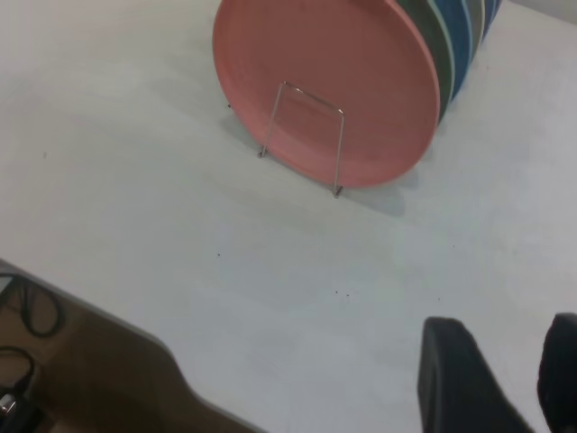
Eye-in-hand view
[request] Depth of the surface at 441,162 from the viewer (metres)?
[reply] 0.545 m
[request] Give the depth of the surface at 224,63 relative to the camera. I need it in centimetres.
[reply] 48.6 cm
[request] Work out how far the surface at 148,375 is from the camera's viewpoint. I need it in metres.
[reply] 1.281 m
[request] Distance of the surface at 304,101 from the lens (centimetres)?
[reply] 48.4 cm
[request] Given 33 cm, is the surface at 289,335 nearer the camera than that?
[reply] no
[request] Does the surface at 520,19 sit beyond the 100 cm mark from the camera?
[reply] no
